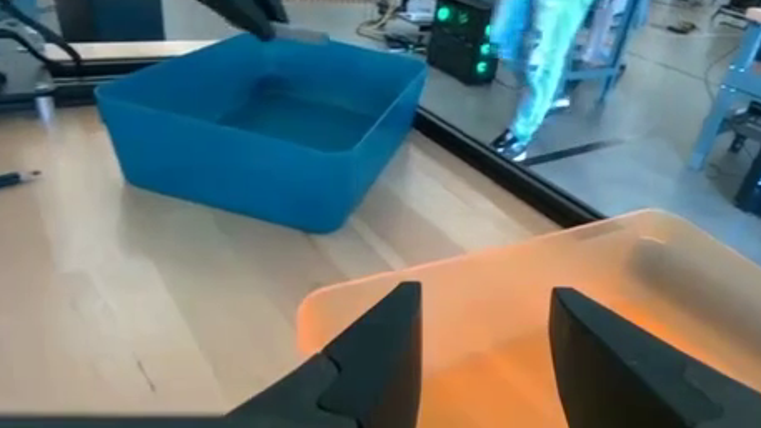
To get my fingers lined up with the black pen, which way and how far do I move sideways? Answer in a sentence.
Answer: The off-center distance of the black pen from the gripper centerline is 12.0 inches left.
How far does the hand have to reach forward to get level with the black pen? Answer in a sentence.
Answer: The along-axis distance from the fingertips to the black pen works out to 10.1 inches.
